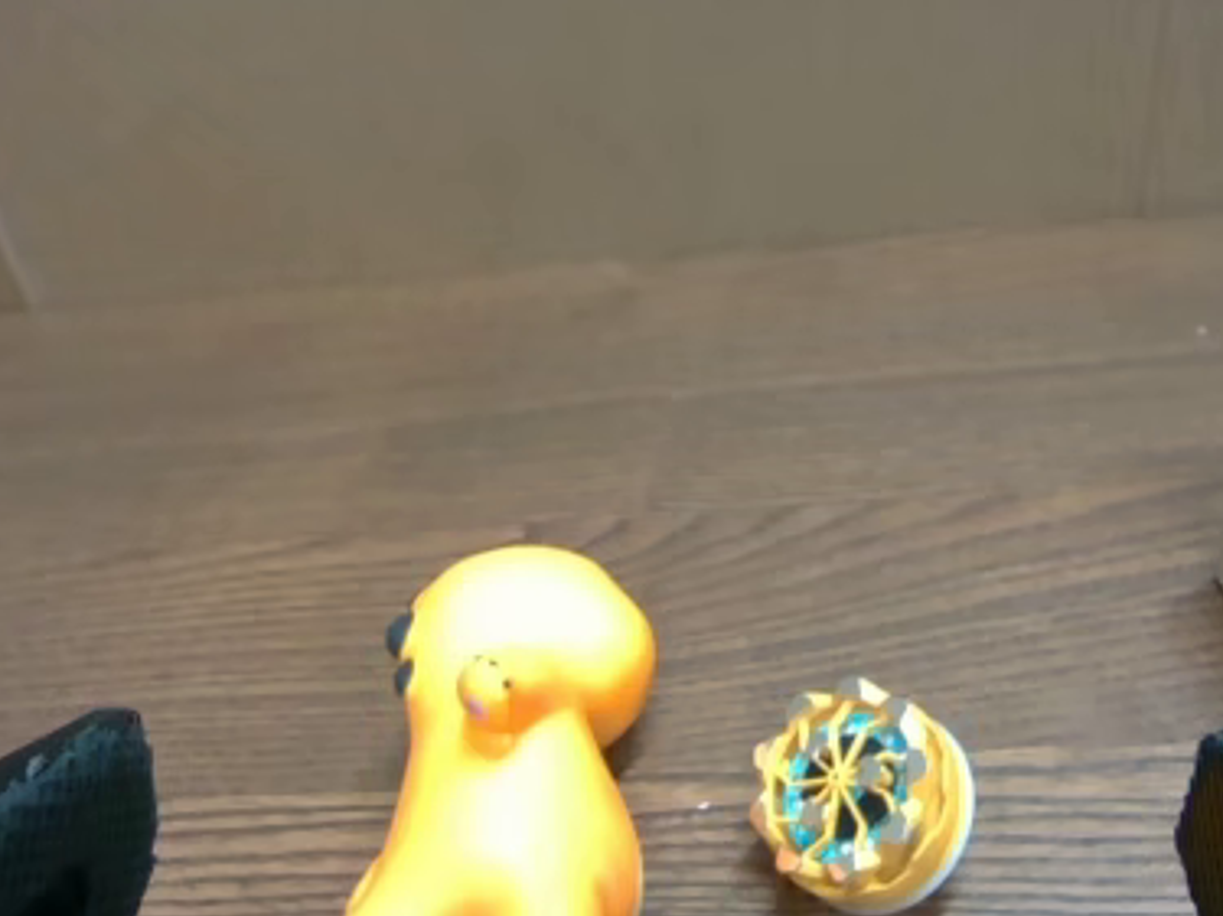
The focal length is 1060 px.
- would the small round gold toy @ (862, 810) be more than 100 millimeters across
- Nope.
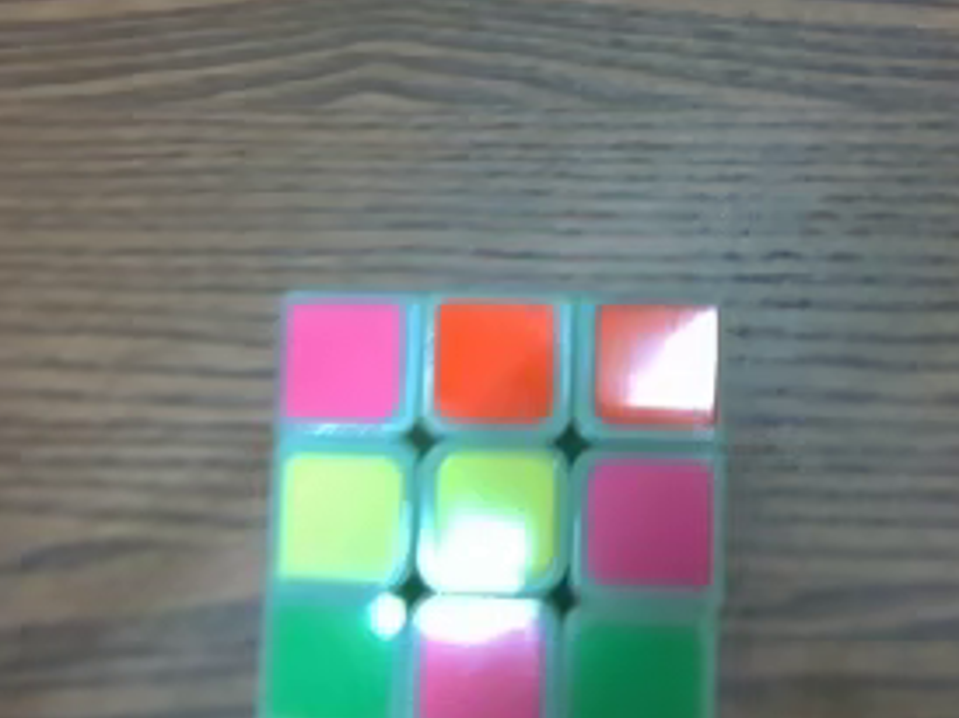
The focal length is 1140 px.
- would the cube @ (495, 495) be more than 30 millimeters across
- Nope.
